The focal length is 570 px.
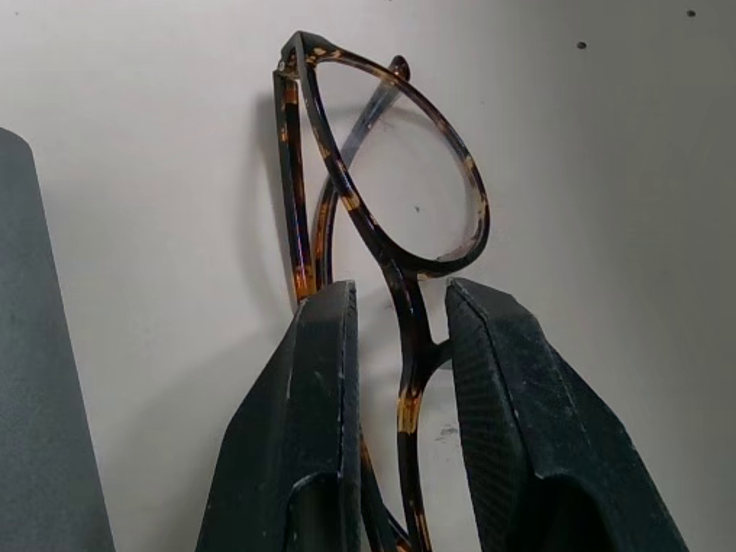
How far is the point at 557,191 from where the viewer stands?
0.13 meters

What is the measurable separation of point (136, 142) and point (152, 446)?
0.196 ft

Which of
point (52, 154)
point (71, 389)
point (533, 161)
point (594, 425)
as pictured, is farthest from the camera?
point (533, 161)

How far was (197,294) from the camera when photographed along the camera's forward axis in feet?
0.36

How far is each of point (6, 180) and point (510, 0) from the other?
122 mm

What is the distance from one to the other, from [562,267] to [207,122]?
83 millimetres

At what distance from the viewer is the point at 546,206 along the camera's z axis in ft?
0.42

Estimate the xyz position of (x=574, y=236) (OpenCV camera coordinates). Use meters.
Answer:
(0.046, -0.009, 0.129)

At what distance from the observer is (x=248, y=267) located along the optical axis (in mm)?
113

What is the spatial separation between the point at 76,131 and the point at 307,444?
8.5 cm

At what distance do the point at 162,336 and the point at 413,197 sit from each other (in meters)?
0.06

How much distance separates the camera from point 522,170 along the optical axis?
0.13m

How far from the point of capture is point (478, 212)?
0.13m

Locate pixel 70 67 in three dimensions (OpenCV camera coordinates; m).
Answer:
(-0.062, -0.044, 0.114)

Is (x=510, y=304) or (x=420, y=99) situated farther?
(x=420, y=99)

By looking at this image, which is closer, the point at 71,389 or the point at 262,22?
the point at 71,389

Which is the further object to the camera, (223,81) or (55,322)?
(223,81)

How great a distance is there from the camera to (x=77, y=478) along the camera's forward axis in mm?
85

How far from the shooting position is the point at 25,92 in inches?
4.36

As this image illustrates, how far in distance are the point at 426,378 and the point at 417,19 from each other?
0.09 m

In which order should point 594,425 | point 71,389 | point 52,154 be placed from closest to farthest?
1. point 594,425
2. point 71,389
3. point 52,154

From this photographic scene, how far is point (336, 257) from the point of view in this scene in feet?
0.39

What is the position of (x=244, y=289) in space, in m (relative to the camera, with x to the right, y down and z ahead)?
(-0.024, 0.002, 0.111)
